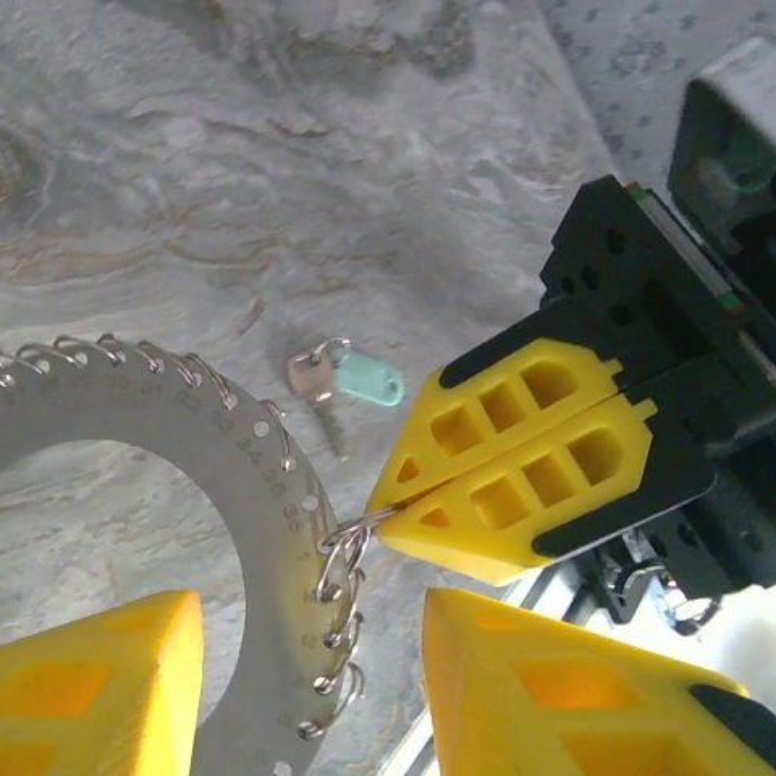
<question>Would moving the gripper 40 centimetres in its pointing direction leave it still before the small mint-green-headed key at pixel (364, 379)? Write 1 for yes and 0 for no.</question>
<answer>0</answer>
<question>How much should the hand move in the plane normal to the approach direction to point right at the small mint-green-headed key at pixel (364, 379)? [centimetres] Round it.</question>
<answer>Right: 3 centimetres, then down: 6 centimetres</answer>
